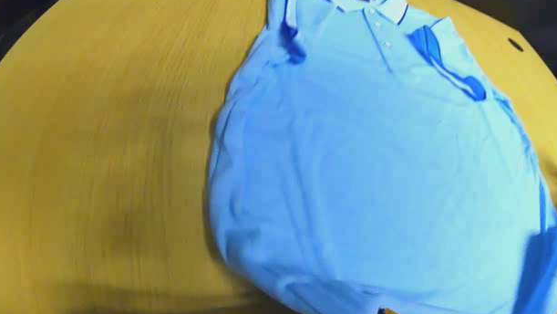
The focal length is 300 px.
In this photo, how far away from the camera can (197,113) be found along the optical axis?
0.759 feet

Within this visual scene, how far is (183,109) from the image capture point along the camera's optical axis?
23.2cm

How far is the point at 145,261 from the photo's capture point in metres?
0.165

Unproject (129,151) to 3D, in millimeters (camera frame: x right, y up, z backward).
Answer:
(-116, 7, -203)

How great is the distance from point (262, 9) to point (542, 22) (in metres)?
0.777

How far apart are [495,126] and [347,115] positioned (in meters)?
0.217

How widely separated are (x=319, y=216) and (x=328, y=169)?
0.044 meters

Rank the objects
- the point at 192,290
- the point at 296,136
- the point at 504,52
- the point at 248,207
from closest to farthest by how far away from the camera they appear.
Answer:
1. the point at 192,290
2. the point at 248,207
3. the point at 296,136
4. the point at 504,52

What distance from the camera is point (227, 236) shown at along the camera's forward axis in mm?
179

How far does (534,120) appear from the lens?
0.350 meters

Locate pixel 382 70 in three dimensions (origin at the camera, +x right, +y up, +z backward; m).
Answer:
(0.111, 0.113, -0.302)

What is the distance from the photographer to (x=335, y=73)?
0.929 ft

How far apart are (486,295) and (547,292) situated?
0.259 feet

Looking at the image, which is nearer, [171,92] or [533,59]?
[171,92]

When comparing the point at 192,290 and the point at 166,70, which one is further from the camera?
the point at 166,70

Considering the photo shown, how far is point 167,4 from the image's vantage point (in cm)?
33.0

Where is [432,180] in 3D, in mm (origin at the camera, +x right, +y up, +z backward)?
(136, -22, -231)

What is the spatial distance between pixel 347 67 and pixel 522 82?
0.422m

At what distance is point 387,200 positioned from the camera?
0.700ft

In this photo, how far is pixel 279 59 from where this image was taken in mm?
271

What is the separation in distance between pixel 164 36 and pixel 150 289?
10.79 inches

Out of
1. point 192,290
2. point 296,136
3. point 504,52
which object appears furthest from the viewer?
point 504,52

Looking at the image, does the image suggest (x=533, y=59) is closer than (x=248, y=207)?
No
